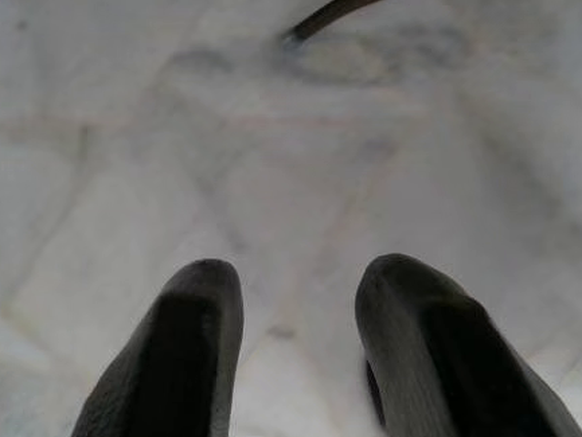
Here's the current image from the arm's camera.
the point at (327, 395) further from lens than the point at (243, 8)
no

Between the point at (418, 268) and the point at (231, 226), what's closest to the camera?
point at (418, 268)

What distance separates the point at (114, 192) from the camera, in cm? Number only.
79.1

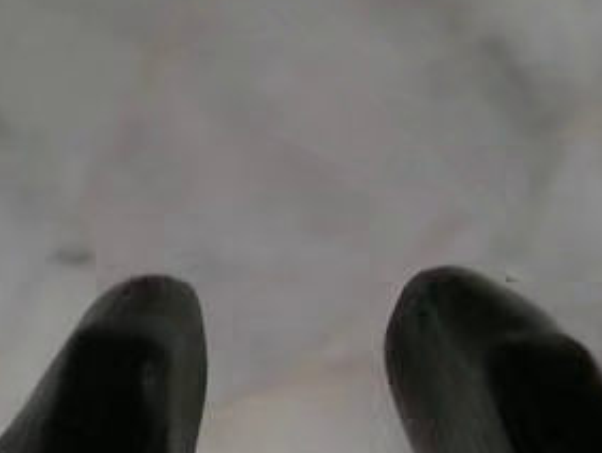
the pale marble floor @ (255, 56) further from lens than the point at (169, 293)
yes

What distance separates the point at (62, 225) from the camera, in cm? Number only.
74.1

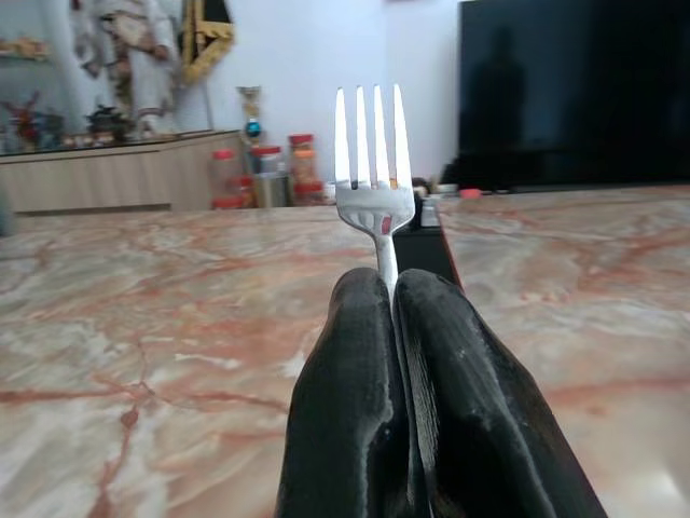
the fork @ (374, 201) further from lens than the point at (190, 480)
no

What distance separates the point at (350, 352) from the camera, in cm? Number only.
6.6

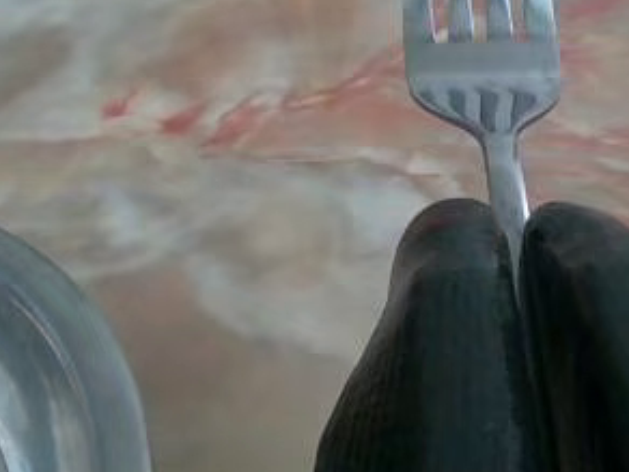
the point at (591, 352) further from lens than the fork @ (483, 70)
no

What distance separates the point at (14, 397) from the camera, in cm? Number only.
14.4

